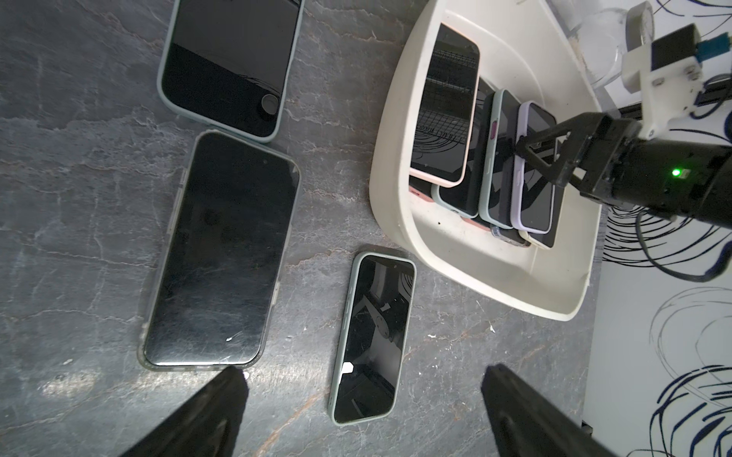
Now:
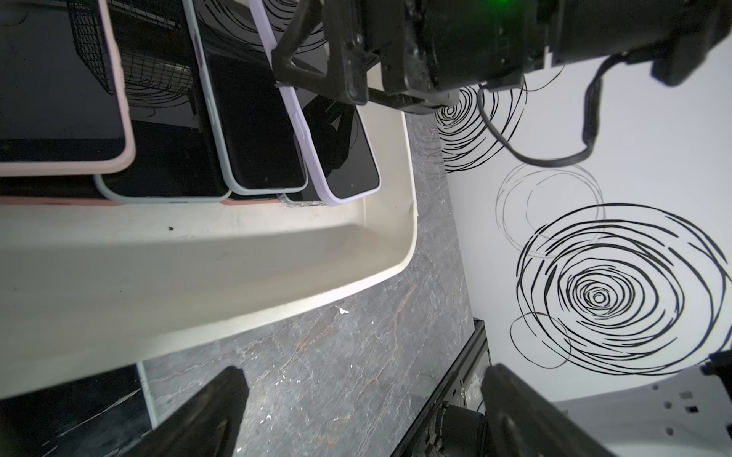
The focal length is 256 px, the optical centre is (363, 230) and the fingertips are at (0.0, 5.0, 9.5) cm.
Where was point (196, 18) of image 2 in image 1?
[500, 111]
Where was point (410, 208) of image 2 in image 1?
[583, 276]
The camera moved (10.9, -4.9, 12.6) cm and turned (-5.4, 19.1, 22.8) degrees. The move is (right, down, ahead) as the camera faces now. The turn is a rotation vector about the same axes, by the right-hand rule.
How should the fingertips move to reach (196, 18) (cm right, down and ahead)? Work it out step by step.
In image 1: (500, 111)
Lens distortion: small
With the camera's turn undone = (500, 111) rotated by (5.4, -19.1, -22.8) degrees = (353, 65)
Disparity in x = 353 - 196 = 157 px
Pixels from centre = 353 - 363 = -10 px
Depth = (focal length · move right - pixels from centre · move ahead) / disparity = (256 · 10.9 - (-10) · 12.6) / 157 = (2790.4 - (-126)) / 157 = 2916.4 / 157 = 18.6 cm
Right of the camera ≈ -12.1 cm
Down from the camera ≈ -14.6 cm
From the fingertips = (right, down, depth) - fingertips = (-12.1, -14.6, 18.6) - (0.0, 5.0, 9.5) = (-12.1, -19.6, 9.1) cm
Between the fingers? no
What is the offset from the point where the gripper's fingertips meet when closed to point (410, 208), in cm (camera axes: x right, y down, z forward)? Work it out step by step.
In image 1: (583, 276)
Lens distortion: small
With the camera's turn undone = (583, 276) rotated by (5.4, -19.1, -22.8) degrees = (462, 188)
Disparity in x = 462 - 410 = 52 px
Pixels from centre = 462 - 363 = 99 px
Depth = (focal length · move right - pixels from centre · move ahead) / disparity = (256 · 10.9 - 99 · 12.6) / 52 = (2790.4 - 1247.4) / 52 = 1543 / 52 = 29.7 cm
Right of the camera = (x - centre x) · depth / focal length = (410 - 363) · 29.7 / 256 = 5.5 cm
Down from the camera = (y - centre y) · depth / focal length = (208 - 230) · 29.7 / 256 = -2.6 cm
From the fingertips = (right, down, depth) - fingertips = (5.5, -2.6, 29.7) - (0.0, 5.0, 9.5) = (5.5, -7.6, 20.2) cm
Between the fingers? no
